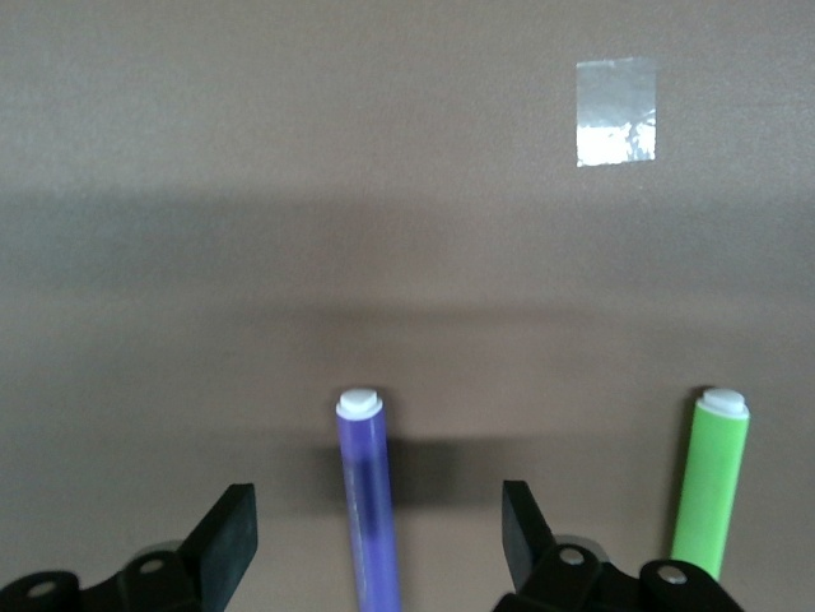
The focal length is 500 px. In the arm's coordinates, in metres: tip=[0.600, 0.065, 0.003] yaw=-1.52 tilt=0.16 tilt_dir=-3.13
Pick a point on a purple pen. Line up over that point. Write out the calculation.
Purple pen: pixel (367, 496)
Spot straight below the gripper: (381, 490)
Error right in the image ≈ -0.005 m
Error up in the image ≈ -0.003 m
Image right, in the arm's axes = (cos(yaw), sin(yaw)) = (cos(-1.52), sin(-1.52)) = (0.051, -0.999)
Image up, in the arm's axes = (-sin(yaw), cos(yaw)) = (0.999, 0.051)
Move = error right × image right + error up × image up = -0.005 × (0.051, -0.999) + (-0.003) × (0.999, 0.051) = (-0.003, 0.005) m
Target = tip + move = (0.600, 0.065) + (-0.003, 0.005) = (0.597, 0.070) m
Length of the move = √((-0.003)² + 0.005²) = 0.006 m
Lined up before moving (within 0.02 m)? 0.006 < 0.02, so yes
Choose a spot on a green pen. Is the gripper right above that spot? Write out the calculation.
Green pen: pixel (711, 478)
Spot straight below the gripper: (381, 490)
Error right in the image ≈ 0.113 m
Error up in the image ≈ 0.001 m
Image right, in the arm's axes = (cos(yaw), sin(yaw)) = (cos(-1.52), sin(-1.52)) = (0.051, -0.999)
Image up, in the arm's axes = (-sin(yaw), cos(yaw)) = (0.999, 0.051)
Move = error right × image right + error up × image up = 0.113 × (0.051, -0.999) + 0.001 × (0.999, 0.051) = (0.007, -0.113) m
Target = tip + move = (0.600, 0.065) + (0.007, -0.113) = (0.607, -0.048) m
Length of the move = √(0.007² + (-0.113)²) = 0.113 m
Lined up (within 0.02 m)? 0.113 ≥ 0.02, so no
